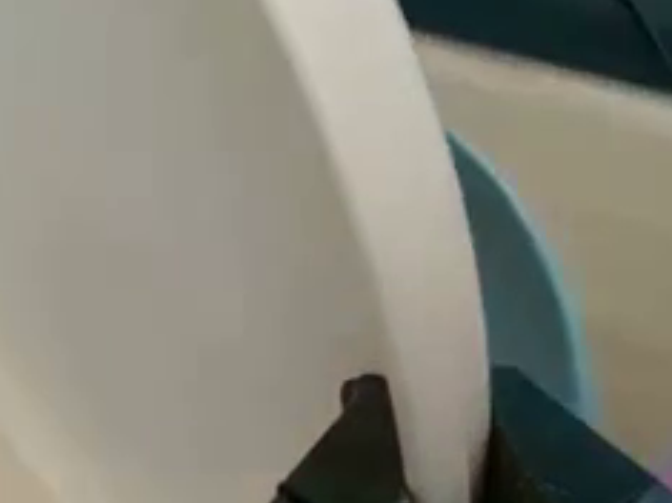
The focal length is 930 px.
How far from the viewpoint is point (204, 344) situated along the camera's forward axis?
0.144m

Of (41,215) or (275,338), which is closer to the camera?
(275,338)

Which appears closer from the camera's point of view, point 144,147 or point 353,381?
point 353,381

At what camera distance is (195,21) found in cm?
12.2

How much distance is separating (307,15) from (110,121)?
80 millimetres

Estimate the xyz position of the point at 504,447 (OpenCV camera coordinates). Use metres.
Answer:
(0.016, 0.018, 0.087)

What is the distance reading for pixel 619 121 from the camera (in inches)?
11.49

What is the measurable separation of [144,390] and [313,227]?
60 millimetres

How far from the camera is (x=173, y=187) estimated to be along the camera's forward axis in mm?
139

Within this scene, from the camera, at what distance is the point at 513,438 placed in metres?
0.087

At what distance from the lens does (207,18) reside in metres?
0.120

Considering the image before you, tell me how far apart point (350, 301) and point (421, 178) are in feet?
0.120

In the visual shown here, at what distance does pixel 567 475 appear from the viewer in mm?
78

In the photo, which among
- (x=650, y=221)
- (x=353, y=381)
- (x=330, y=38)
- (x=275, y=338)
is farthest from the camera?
(x=650, y=221)

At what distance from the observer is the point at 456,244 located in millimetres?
82

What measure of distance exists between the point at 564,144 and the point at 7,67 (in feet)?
0.605

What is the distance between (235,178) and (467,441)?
56 mm

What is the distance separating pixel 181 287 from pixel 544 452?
7.7 cm

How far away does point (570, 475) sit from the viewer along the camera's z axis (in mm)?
78

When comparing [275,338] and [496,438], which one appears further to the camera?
[275,338]

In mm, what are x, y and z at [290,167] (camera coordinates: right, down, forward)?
(-6, -11, 116)

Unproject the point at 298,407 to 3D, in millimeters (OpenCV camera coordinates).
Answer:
(-5, 22, 129)

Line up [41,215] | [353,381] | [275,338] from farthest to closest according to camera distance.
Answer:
[41,215]
[275,338]
[353,381]
